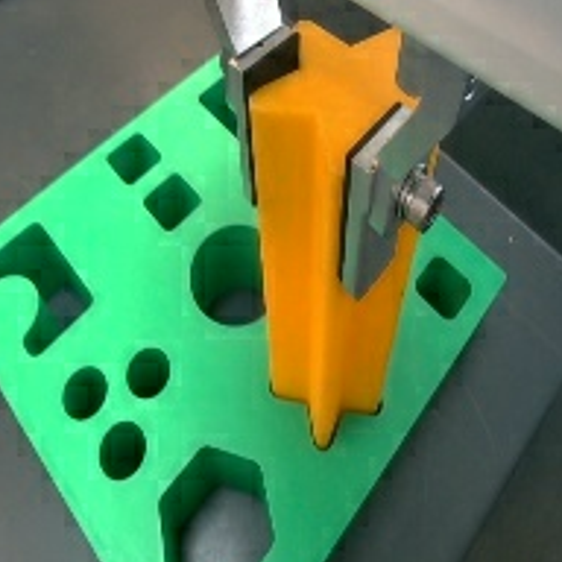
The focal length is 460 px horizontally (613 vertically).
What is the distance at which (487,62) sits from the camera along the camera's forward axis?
78mm

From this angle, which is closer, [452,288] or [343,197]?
[343,197]

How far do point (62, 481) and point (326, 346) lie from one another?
133mm

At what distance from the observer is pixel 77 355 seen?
0.234 metres

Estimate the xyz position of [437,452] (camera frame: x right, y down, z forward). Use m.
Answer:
(0.093, 0.077, 0.266)

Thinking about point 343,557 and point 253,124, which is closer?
point 253,124

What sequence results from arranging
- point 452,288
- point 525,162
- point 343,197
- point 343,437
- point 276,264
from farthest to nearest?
point 525,162 > point 452,288 > point 343,437 > point 276,264 > point 343,197

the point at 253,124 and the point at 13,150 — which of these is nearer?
the point at 253,124

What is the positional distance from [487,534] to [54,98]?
15.99 inches

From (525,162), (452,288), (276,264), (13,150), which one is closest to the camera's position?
(276,264)

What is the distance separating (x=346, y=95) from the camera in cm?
12.9

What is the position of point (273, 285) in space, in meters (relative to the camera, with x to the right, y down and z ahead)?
(-0.003, 0.001, 0.166)

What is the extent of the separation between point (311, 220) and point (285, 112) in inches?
1.09

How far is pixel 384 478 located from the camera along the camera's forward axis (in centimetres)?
25.9

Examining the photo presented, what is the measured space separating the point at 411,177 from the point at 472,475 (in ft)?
0.643

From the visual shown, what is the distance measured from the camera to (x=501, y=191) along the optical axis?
349mm

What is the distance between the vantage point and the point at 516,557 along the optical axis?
0.214m

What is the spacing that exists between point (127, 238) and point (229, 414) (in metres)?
0.103

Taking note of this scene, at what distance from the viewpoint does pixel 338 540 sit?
0.643 feet

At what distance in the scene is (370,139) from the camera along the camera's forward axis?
11.9 centimetres

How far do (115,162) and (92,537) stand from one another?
0.178 metres

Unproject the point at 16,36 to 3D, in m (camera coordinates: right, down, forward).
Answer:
(-0.243, -0.168, 0.430)

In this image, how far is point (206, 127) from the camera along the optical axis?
308 mm
